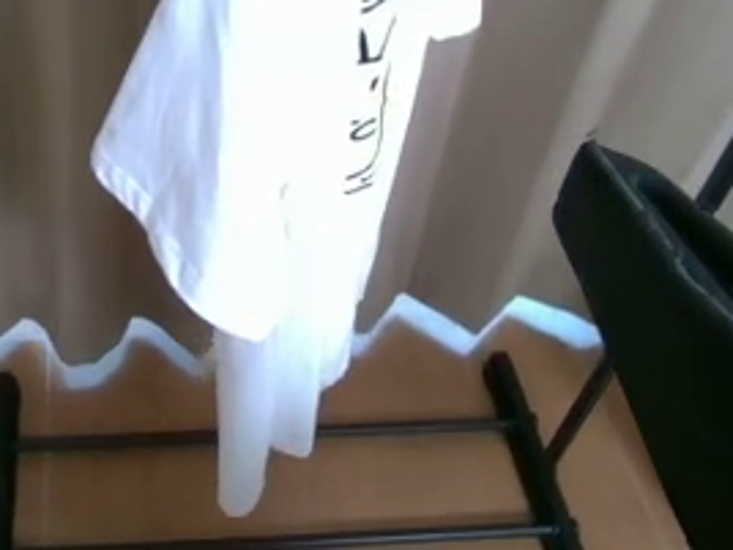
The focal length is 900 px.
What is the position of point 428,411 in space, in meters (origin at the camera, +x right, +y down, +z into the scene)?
(0.085, 0.205, 1.407)

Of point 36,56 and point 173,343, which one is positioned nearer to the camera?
point 36,56

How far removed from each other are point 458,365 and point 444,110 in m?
0.480

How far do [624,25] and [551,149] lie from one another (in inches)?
7.13

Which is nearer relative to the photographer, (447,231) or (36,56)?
(36,56)

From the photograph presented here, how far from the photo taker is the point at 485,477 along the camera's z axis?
1.348m

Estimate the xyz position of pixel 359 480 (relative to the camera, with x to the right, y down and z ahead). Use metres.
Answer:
(-0.015, 0.290, 1.305)

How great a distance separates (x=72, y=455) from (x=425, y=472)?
0.507m

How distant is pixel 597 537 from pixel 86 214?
0.817m

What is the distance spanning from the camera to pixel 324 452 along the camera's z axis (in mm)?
1326

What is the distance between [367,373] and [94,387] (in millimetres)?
427

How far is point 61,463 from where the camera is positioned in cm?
123.3

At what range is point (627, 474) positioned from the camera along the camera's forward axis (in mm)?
1402

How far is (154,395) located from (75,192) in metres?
0.398

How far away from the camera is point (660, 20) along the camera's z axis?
3.528 feet

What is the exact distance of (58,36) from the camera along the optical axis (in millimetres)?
880

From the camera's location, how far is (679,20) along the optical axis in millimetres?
1085

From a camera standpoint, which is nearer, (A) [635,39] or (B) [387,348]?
(A) [635,39]

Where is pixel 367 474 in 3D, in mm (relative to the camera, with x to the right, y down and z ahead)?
(-4, 284, 1314)

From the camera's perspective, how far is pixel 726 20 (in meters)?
1.101

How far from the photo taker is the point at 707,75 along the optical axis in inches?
45.64
